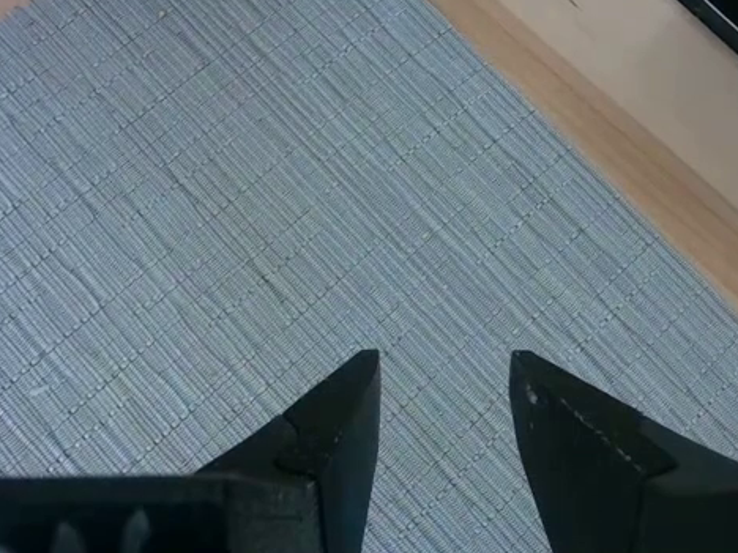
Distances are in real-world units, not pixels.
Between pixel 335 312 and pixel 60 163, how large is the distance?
128 mm

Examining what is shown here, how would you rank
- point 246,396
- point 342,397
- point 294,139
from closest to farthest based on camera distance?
point 342,397
point 246,396
point 294,139

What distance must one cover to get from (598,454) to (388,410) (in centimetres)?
13.9

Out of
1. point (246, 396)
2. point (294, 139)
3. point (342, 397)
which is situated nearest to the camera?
point (342, 397)

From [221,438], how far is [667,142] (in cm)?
23.1

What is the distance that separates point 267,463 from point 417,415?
145mm

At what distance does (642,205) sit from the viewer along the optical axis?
8.65 inches

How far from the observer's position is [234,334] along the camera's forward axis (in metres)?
0.204

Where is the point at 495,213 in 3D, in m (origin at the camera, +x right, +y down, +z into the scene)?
(0.055, -0.027, 0.217)

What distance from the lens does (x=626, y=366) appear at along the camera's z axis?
20.5cm

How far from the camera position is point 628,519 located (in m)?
0.059

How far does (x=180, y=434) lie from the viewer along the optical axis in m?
0.196

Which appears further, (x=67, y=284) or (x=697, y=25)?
(x=697, y=25)

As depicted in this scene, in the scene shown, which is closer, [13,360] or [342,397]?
[342,397]

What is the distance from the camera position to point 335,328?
20.5 centimetres

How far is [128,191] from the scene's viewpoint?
0.702ft

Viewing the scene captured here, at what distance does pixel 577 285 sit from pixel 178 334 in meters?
0.164

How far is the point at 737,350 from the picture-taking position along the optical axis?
208 mm

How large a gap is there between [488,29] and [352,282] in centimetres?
13.5

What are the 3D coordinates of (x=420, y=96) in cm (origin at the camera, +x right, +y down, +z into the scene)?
(2.3, -8.0, 22.6)

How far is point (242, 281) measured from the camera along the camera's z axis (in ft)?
0.682

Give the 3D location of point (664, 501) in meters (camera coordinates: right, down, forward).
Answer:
(0.031, 0.024, 0.052)

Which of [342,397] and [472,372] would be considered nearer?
[342,397]
